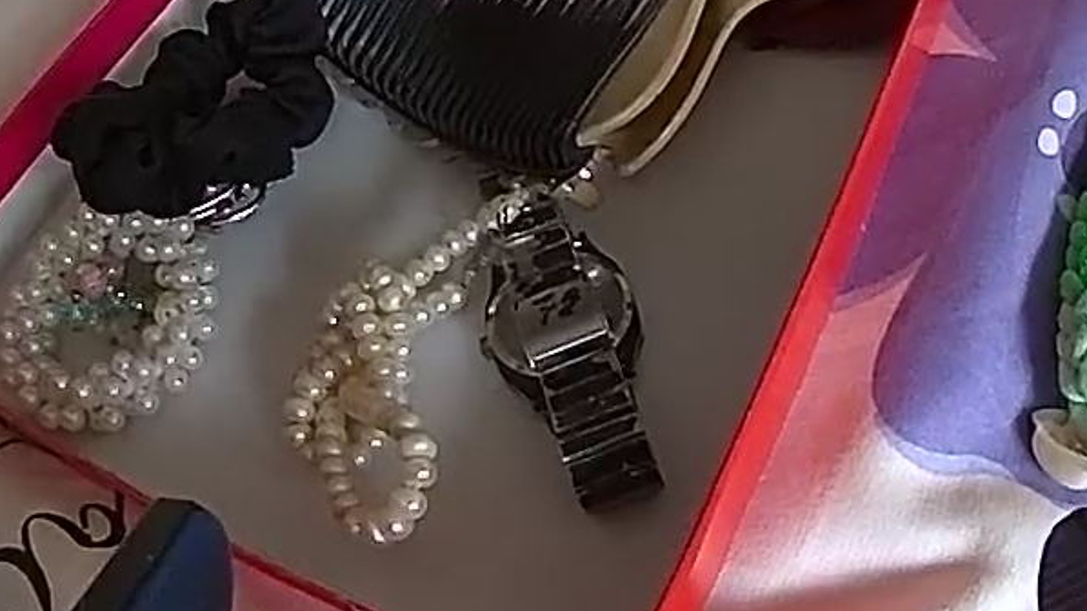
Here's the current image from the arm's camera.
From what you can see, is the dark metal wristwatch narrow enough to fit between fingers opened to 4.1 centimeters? Yes
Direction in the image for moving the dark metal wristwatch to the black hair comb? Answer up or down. Up
